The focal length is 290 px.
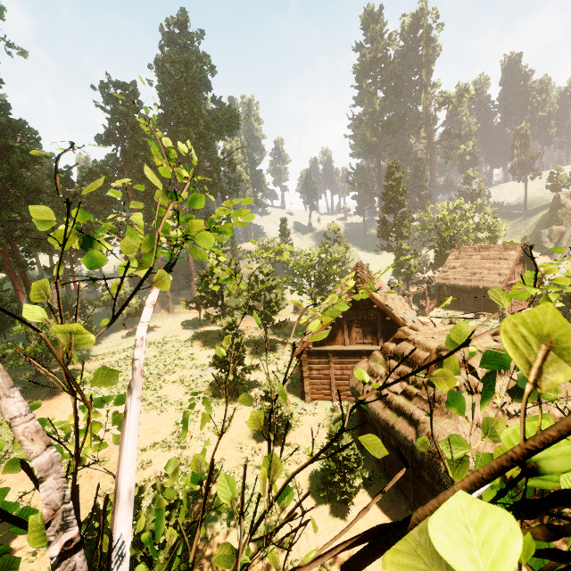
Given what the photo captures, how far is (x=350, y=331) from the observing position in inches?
723

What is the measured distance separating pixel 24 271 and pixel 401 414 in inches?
1578

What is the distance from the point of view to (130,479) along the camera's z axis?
7.08 ft

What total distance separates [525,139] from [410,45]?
135 feet

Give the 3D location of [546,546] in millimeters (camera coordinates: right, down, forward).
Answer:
(2130, 2130, 2330)

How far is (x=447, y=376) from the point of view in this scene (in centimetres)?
236

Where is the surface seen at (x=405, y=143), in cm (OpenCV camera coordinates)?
(3297, -3910, 7844)

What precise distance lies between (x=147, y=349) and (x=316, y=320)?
3288 centimetres

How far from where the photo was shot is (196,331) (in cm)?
3697

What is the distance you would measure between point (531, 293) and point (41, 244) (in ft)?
163

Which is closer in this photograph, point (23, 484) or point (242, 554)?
point (242, 554)

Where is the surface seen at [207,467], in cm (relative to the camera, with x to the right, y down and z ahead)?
(-143, 334, 525)

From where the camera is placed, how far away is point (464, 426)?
9078mm

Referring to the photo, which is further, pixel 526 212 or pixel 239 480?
pixel 526 212

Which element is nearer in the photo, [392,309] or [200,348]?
[392,309]

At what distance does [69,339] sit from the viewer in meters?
1.33

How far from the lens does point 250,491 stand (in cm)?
1318

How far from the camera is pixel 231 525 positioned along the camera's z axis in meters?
11.6

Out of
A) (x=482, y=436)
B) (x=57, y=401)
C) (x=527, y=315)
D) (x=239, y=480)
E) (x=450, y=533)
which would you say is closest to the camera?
(x=450, y=533)

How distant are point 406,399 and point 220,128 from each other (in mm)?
60012

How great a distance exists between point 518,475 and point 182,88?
60.9 metres

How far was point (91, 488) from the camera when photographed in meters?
14.1

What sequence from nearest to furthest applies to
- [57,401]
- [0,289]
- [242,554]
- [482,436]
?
[242,554]
[482,436]
[57,401]
[0,289]
